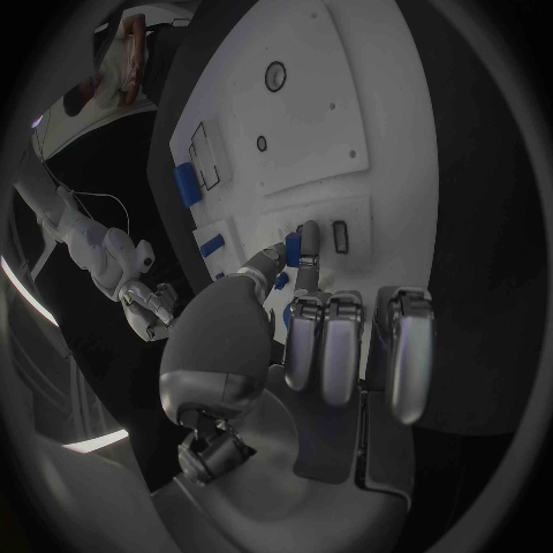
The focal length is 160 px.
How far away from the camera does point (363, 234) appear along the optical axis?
0.110m

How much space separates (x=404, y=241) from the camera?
9.7cm

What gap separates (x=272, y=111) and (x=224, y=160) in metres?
0.086

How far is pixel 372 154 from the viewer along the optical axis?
8.6cm

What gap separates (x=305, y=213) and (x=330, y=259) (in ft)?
0.133

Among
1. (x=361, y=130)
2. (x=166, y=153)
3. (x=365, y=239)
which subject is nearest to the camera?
(x=361, y=130)

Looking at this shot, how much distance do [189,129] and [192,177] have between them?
67 millimetres

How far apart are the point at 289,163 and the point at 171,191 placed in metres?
0.384

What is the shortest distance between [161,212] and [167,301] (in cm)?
38.1

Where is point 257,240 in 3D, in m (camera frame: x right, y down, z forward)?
(-0.028, -0.038, 0.203)

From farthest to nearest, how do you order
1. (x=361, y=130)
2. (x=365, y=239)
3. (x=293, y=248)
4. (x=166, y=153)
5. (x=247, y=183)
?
(x=166, y=153) → (x=247, y=183) → (x=293, y=248) → (x=365, y=239) → (x=361, y=130)

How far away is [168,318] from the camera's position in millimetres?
206

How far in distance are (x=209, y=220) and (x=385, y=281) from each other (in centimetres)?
27.5

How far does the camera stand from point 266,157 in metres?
0.130

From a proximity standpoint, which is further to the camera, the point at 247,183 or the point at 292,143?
the point at 247,183

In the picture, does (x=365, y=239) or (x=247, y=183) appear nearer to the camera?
(x=365, y=239)

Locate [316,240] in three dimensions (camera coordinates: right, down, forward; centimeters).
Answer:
(3.1, -2.4, 12.7)

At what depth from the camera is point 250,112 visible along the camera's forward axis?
11.5 centimetres

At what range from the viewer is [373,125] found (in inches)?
2.96

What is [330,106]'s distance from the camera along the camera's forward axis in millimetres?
80

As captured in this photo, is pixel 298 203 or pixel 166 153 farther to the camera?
pixel 166 153

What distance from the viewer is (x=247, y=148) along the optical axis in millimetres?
144

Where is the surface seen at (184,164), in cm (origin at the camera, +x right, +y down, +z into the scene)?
(-15.2, -14.6, 20.1)
